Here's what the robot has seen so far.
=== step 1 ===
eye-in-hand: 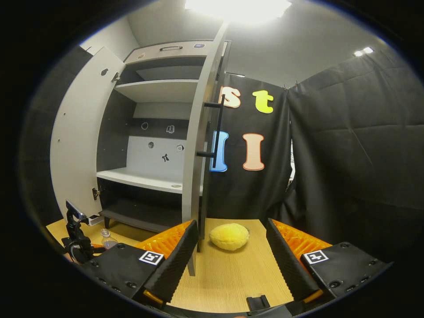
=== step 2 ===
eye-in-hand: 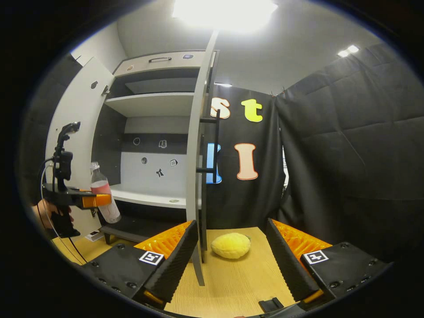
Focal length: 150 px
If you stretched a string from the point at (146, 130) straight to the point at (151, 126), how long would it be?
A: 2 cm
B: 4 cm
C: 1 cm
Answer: B
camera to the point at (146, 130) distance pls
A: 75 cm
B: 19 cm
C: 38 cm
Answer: A
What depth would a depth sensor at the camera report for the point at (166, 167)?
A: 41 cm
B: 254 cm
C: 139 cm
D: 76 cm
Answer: D
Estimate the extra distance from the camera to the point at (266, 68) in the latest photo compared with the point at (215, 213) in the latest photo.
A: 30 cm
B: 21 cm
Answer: A
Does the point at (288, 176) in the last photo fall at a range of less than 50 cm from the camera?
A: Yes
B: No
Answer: B
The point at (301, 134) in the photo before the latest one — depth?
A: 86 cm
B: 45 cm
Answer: A
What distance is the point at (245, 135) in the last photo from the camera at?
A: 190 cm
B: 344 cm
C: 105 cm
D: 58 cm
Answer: C
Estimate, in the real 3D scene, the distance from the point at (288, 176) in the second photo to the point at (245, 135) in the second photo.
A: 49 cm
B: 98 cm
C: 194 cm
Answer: A
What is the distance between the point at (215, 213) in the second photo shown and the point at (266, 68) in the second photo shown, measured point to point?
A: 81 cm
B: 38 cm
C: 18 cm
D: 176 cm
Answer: D
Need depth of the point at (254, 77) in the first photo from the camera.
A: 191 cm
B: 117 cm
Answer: B
